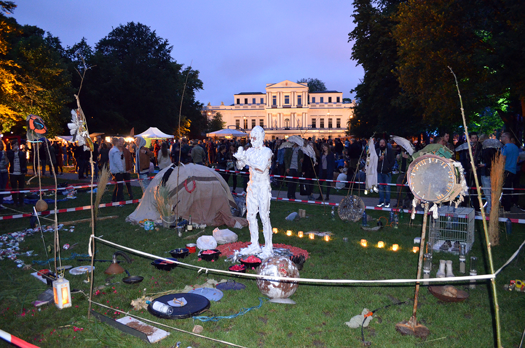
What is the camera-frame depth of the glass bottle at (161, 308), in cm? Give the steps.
Opposite edges: (145, 301), (172, 311)
True span across the view ≈ 36.0 cm
Span in pixels = sqrt((172 - 145)^2 + (311 - 301)^2) = 29 px
Focal length ≈ 360 px
Distance from the camera = focal length * true span / span in pixels = 360 * 36.0 / 29 = 446.9 cm
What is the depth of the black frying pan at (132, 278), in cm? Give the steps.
Opposite edges: (124, 271), (143, 279)
True span across the view ≈ 31.4 cm
Span in pixels = sqrt((143 - 124)^2 + (279 - 271)^2) = 21 px
Distance from the camera = focal length * true span / span in pixels = 360 * 31.4 / 21 = 538.3 cm
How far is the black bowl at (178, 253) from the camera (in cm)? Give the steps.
Opposite edges: (169, 253), (189, 252)
True span across the view ≈ 37.6 cm
Span in pixels = sqrt((189 - 169)^2 + (253 - 252)^2) = 20 px
Distance from the camera = focal length * true span / span in pixels = 360 * 37.6 / 20 = 676.8 cm
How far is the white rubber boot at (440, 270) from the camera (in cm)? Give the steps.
Opposite edges: (441, 259), (440, 277)
True span across the view ≈ 28.6 cm
Span in pixels = sqrt((441 - 440)^2 + (277 - 259)^2) = 18 px
Distance from the camera = focal length * true span / span in pixels = 360 * 28.6 / 18 = 572.0 cm
